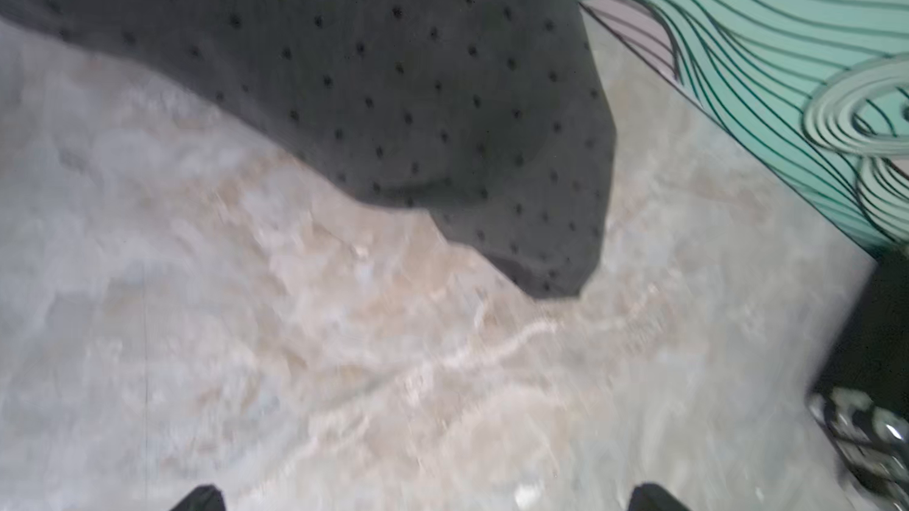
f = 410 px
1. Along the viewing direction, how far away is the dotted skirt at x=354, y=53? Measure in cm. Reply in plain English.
The distance from the camera to the dotted skirt at x=354, y=53 is 17.8 centimetres.
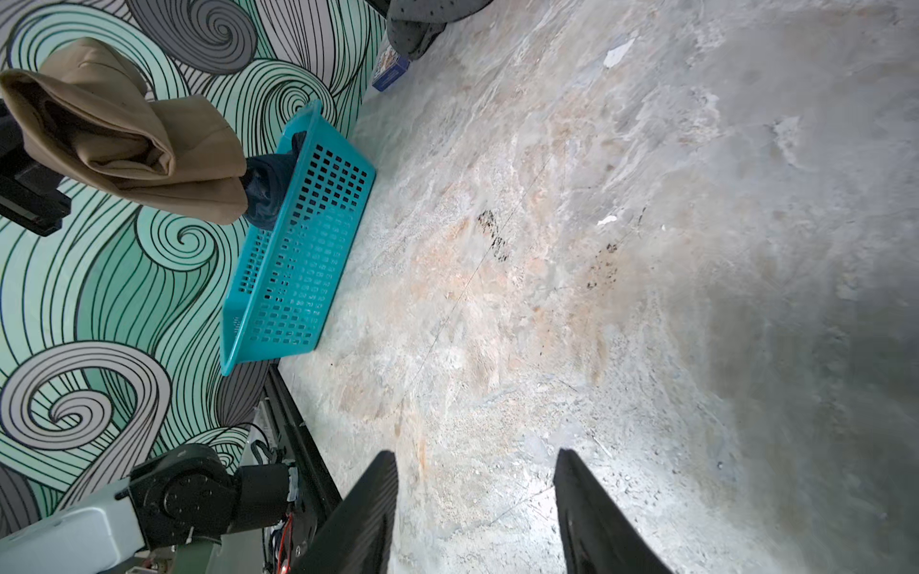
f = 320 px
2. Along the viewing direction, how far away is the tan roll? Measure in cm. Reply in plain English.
The distance from the camera to the tan roll is 29.6 centimetres.
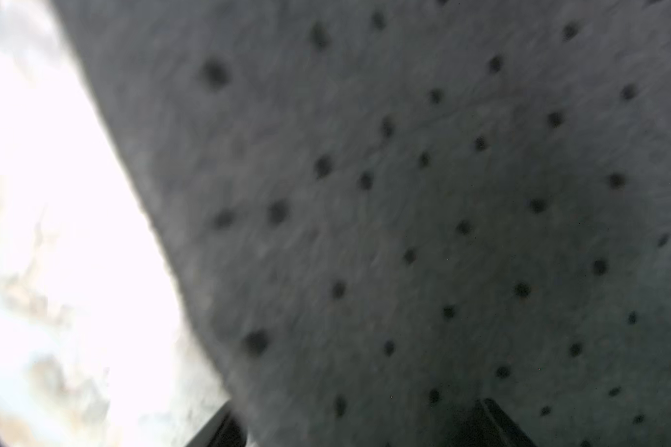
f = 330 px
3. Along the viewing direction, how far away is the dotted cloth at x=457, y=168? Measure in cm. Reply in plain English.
The distance from the camera to the dotted cloth at x=457, y=168 is 9.2 centimetres.
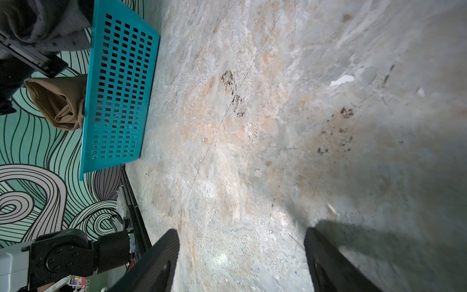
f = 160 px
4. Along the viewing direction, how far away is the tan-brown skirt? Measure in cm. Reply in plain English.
The distance from the camera to the tan-brown skirt is 30.6 centimetres.
